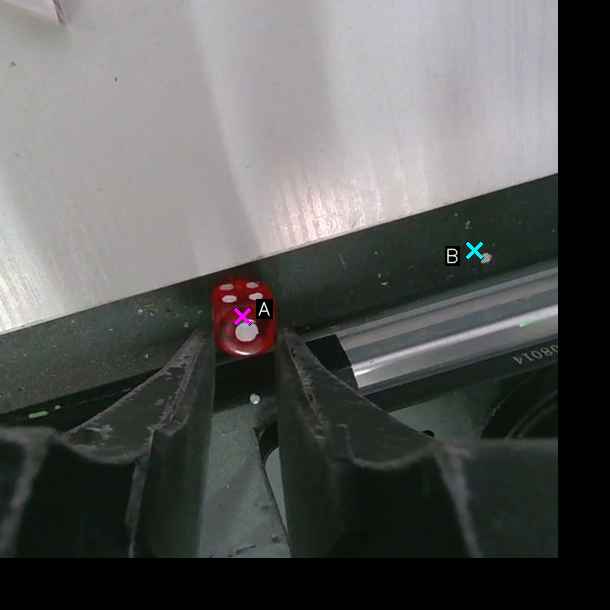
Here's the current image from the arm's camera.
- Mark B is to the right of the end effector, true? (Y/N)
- Y
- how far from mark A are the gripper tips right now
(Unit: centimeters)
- Approx. 0.9 cm
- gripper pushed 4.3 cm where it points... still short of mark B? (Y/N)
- N
